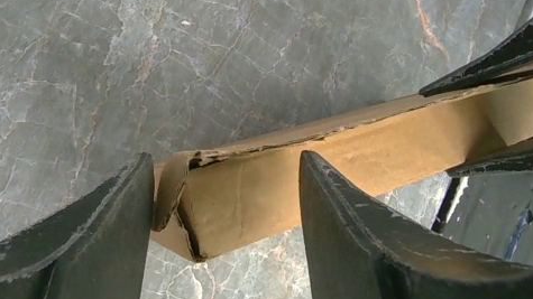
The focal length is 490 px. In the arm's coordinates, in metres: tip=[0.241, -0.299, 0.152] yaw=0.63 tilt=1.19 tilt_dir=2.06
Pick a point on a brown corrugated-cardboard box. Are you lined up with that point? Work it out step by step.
Brown corrugated-cardboard box: pixel (228, 186)
Spot straight below the gripper: (219, 164)
Gap right in the picture ~ 0.003 m
Gap up in the picture ~ -0.007 m
Picture right, in the arm's axes = (cos(yaw), sin(yaw)) = (cos(0.63), sin(0.63)) = (0.808, 0.589)
Picture up, in the arm's axes = (-sin(yaw), cos(yaw)) = (-0.589, 0.808)
Move = gap right * picture right + gap up * picture up = 0.003 * (0.808, 0.589) + (-0.007) * (-0.589, 0.808) = (0.007, -0.004) m
Goal = tip + move = (0.241, -0.299) + (0.007, -0.004) = (0.248, -0.303) m
Distance to move = sqrt(0.007**2 + (-0.004)**2) = 0.008 m
Lined up (within 0.02 m)? 0.008 < 0.02, so yes
